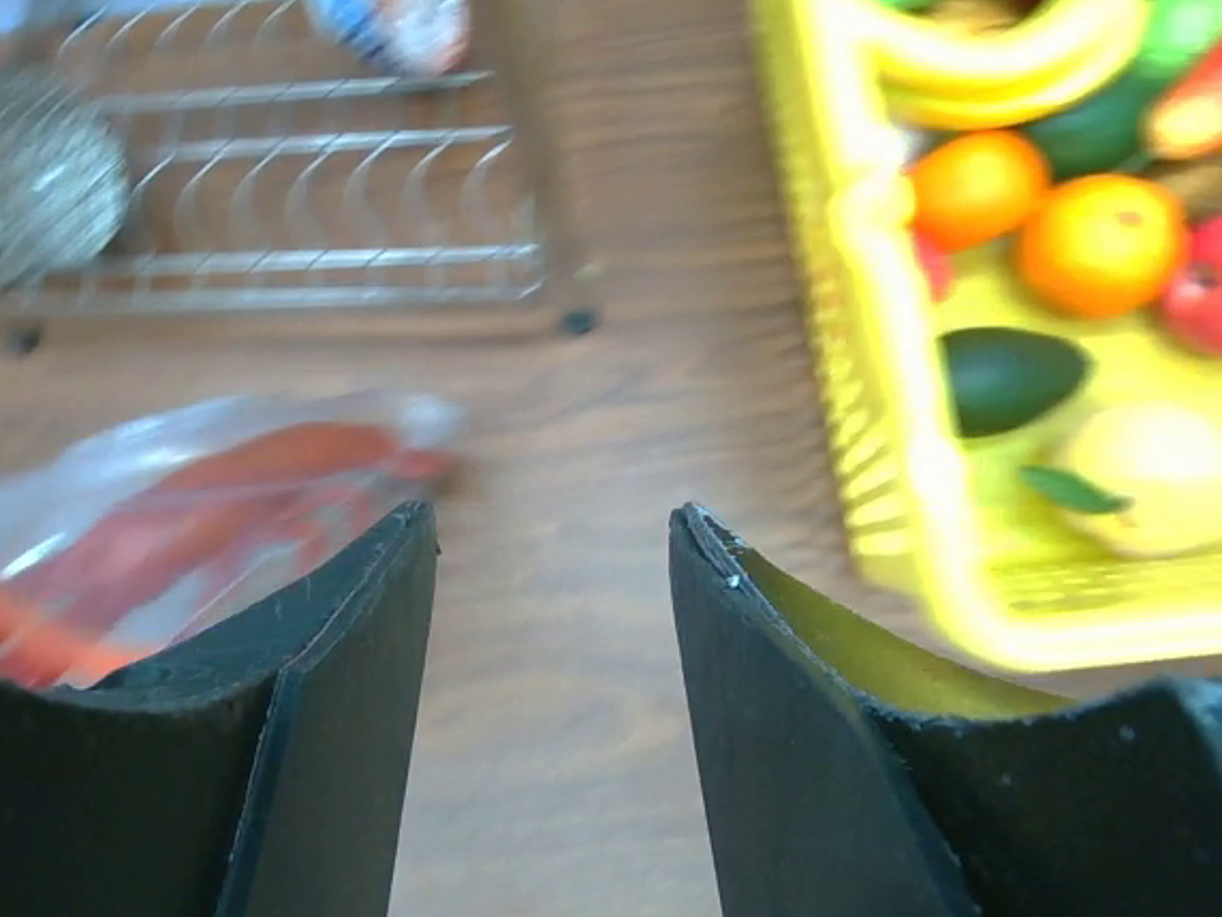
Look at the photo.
The orange located at (1105, 242) has a width of 7.1 cm.
Measured from the camera, the orange located at (1105, 242) is 42.4 cm away.
